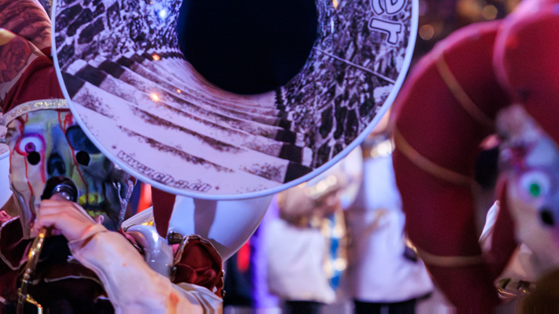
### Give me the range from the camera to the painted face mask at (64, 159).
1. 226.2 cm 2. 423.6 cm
1. 226.2 cm

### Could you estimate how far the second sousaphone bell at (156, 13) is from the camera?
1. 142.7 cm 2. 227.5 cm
2. 227.5 cm

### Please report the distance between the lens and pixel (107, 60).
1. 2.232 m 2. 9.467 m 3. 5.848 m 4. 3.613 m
1. 2.232 m

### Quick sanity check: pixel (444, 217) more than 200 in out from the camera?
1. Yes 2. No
2. No

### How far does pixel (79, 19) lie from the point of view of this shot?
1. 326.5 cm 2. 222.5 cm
2. 222.5 cm

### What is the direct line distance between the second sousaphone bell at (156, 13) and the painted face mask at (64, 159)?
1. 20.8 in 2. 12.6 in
2. 12.6 in

